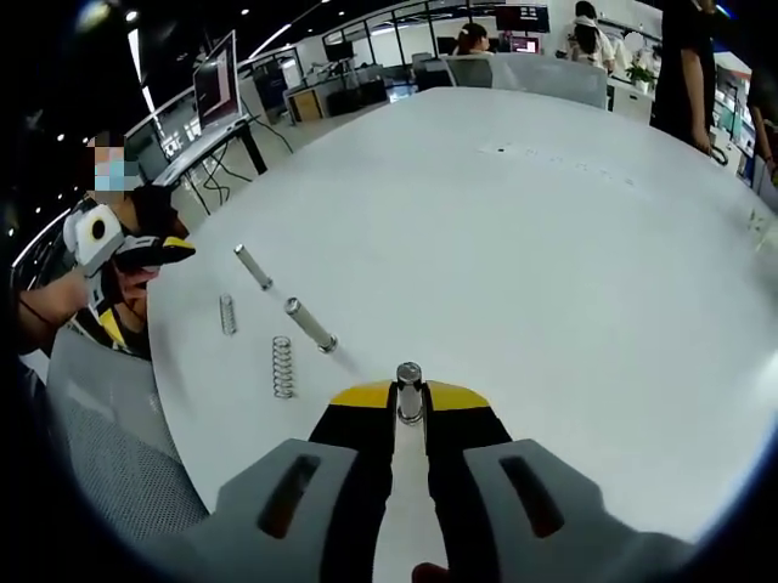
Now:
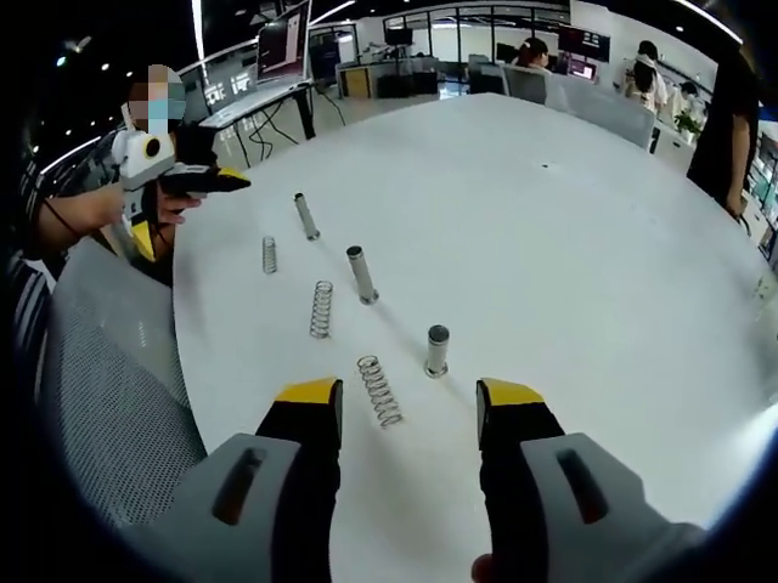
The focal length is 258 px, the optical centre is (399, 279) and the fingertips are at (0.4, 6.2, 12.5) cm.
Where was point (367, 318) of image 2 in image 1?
[330, 368]
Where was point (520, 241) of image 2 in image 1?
[485, 240]
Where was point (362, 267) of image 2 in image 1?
[307, 318]
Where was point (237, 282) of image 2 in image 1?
[204, 348]
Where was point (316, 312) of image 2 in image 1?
[277, 371]
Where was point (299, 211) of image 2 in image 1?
[245, 264]
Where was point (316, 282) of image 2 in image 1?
[273, 338]
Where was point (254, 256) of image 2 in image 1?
[215, 318]
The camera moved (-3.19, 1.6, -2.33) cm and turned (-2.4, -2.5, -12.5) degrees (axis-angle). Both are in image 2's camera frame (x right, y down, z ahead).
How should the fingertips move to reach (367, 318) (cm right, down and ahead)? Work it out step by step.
Match in image 1: (330, 368)
Lens distortion: too large to triangulate
Depth: about 21.1 cm
Right of the camera = (x - centre x) * depth / focal length = (367 - 399) * 21.1 / 258 = -2.6 cm
Down from the camera = (y - centre y) * depth / focal length = (318 - 279) * 21.1 / 258 = 3.2 cm
Offset = (right, down, depth) - fingertips = (-2.6, 3.2, 21.1) - (0.4, 6.2, 12.5) = (-3.0, -3.0, 8.6) cm
Between the fingers? no
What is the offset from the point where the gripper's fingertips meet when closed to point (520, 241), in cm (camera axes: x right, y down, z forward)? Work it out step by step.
Match in image 1: (485, 240)
Lens distortion: too large to triangulate
Depth: about 26.6 cm
Right of the camera: about 13.6 cm
Down from the camera: about -4.3 cm
Offset = (right, down, depth) - fingertips = (13.6, -4.3, 26.6) - (0.4, 6.2, 12.5) = (13.2, -10.5, 14.1) cm
Between the fingers? no
